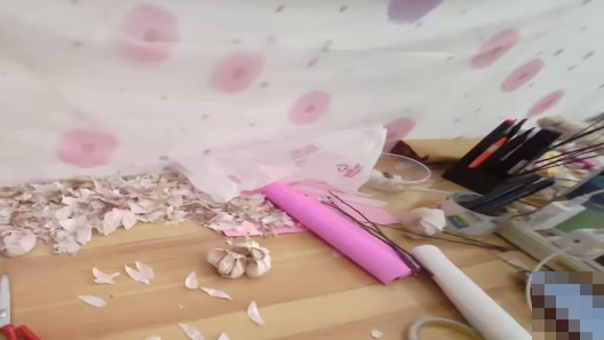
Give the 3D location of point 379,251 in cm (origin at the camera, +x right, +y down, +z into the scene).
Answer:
(9.6, 14.3, 54.0)

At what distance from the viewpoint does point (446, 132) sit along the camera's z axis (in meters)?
1.011

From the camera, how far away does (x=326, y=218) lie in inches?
23.22

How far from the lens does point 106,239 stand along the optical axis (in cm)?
41.4

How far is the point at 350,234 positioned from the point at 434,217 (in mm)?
133

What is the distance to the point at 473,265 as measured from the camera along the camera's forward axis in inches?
24.64

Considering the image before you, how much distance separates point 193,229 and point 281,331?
20.6 centimetres

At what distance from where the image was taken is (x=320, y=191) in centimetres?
69.6

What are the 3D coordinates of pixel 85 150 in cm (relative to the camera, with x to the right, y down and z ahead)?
(-30.7, -5.3, 49.3)

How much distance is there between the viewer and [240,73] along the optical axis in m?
0.575

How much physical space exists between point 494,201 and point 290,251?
35.4 cm

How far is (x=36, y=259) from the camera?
341 mm

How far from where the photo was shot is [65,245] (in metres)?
0.377

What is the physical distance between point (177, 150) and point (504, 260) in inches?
20.64

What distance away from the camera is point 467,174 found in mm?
893

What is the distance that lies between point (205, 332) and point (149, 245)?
163 mm

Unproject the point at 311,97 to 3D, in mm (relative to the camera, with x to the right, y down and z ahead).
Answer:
(6, -152, 696)
